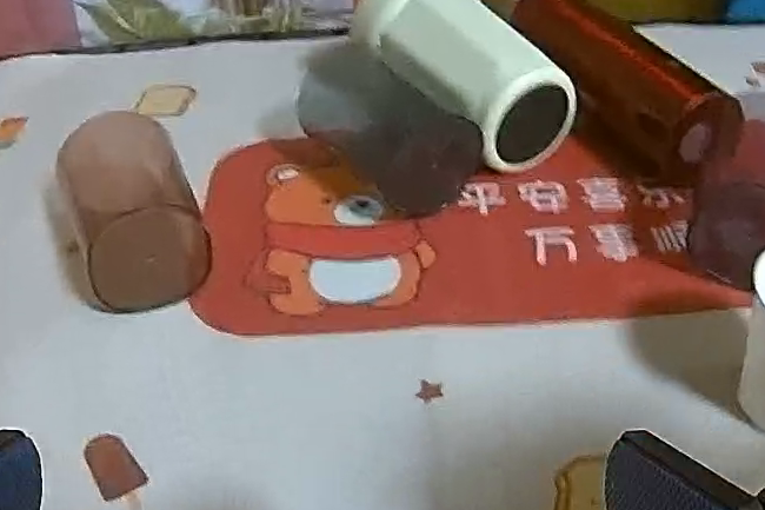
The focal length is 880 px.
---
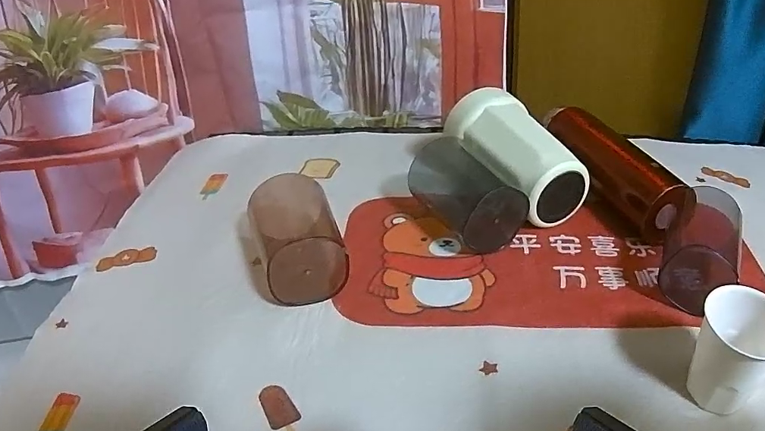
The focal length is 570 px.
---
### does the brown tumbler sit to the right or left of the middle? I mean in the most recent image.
right

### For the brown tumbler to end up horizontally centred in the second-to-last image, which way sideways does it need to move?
right

